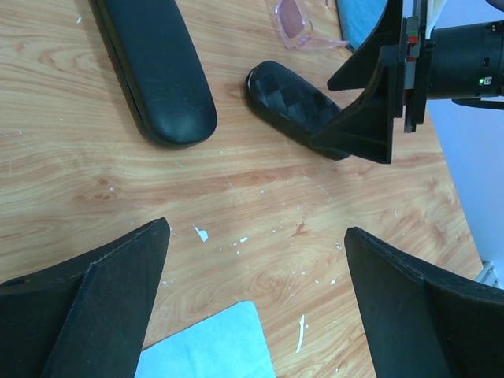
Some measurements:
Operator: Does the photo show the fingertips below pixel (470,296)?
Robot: No
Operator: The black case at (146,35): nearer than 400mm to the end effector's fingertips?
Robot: Yes
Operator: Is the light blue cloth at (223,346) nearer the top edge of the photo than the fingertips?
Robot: No
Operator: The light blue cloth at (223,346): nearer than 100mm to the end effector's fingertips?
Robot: No
